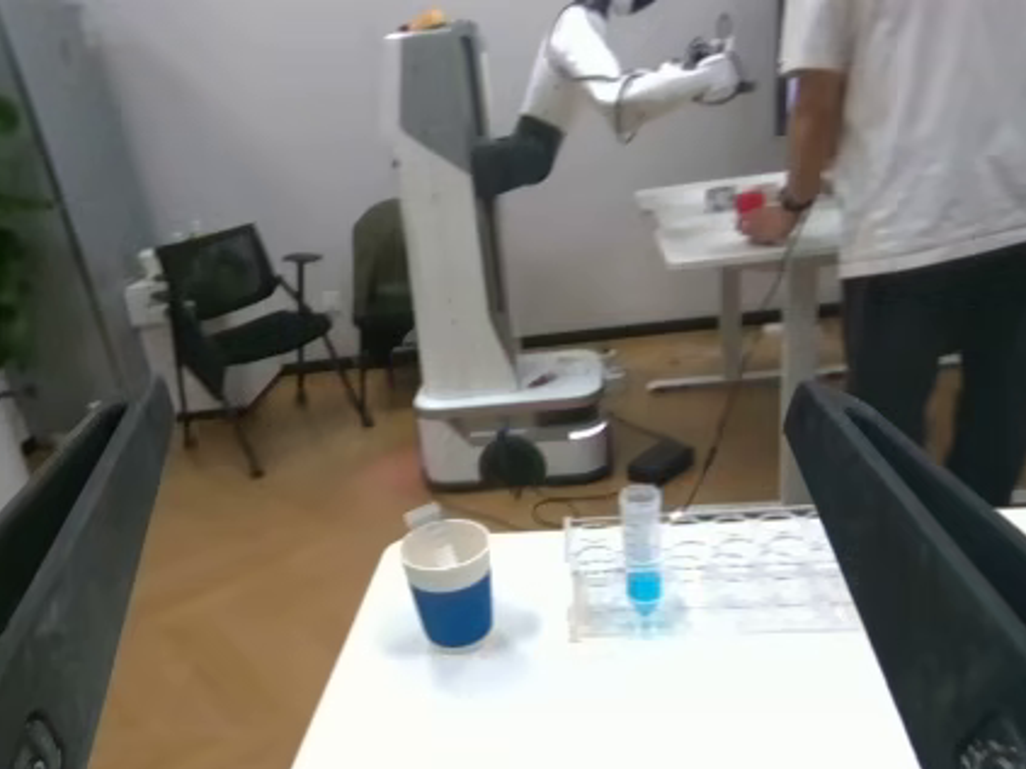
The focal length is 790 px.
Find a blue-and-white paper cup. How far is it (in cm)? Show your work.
Position in the image: (445, 549)
Edges: (443, 522), (450, 648)
Size in the image = √((450 - 443)² + (648 - 522)²) = 126 px
Real size ≈ 10.5 cm
Depth = focal length × real size / size in the image = 790 × 10.5 / 126 = 65.8 cm
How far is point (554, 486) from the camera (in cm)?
235.3
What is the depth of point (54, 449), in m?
3.376
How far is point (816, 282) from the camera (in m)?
1.771
